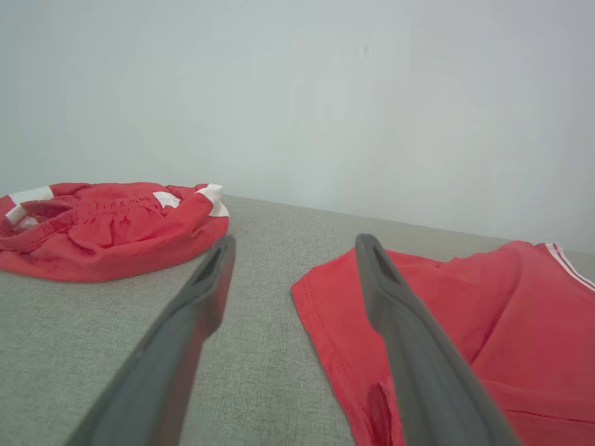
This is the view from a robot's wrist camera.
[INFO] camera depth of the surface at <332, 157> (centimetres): 60
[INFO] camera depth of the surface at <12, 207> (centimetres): 30
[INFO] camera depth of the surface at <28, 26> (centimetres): 50
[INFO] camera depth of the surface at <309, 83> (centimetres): 55
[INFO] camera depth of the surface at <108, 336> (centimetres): 21
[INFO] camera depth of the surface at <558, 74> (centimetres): 54
